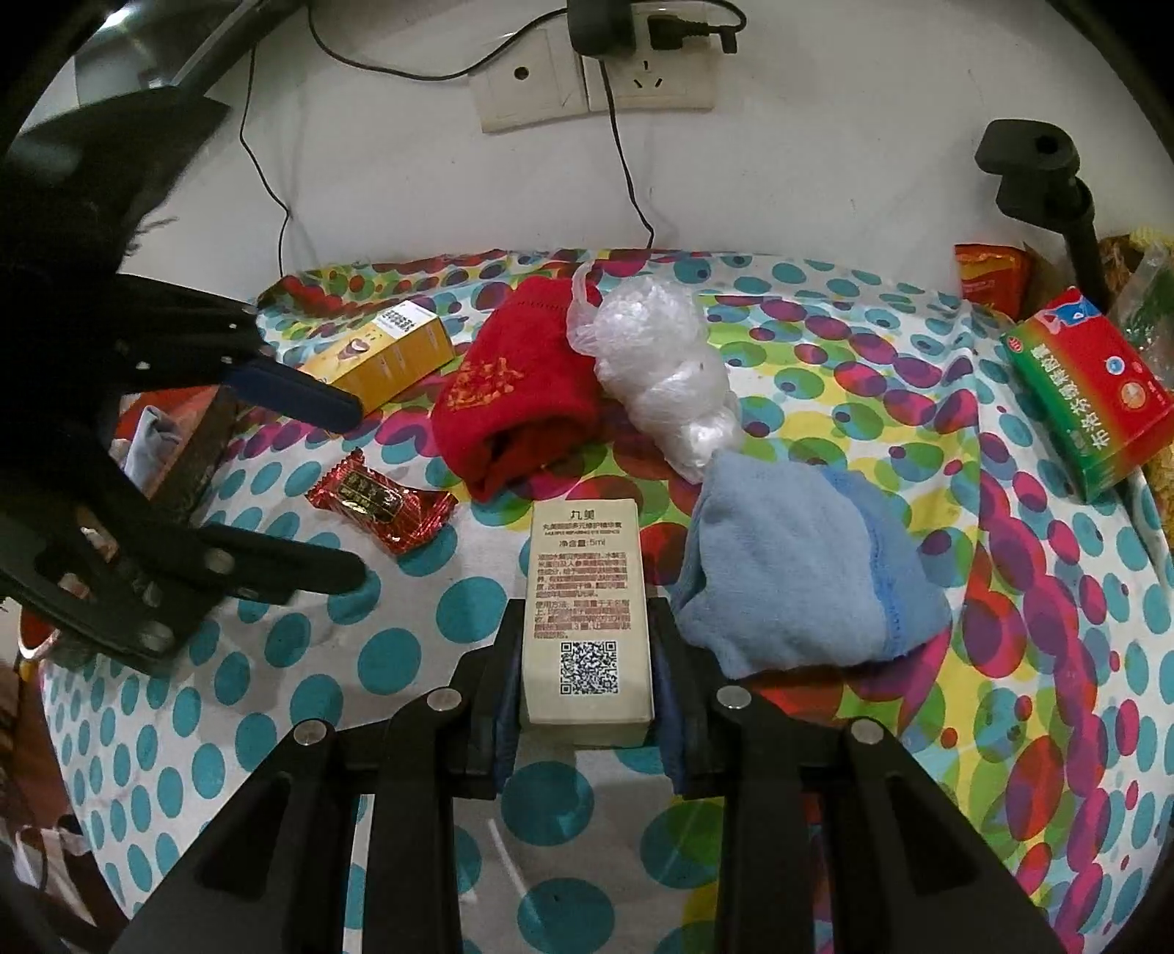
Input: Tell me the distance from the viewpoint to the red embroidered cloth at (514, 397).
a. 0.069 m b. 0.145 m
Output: b.
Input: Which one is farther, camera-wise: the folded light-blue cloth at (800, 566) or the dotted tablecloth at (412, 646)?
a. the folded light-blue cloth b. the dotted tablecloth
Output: b.
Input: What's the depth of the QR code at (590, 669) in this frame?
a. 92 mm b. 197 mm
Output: a.
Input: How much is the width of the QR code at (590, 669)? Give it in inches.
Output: 0.5 in
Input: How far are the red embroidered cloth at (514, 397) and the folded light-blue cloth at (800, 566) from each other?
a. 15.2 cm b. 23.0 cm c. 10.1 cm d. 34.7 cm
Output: c.
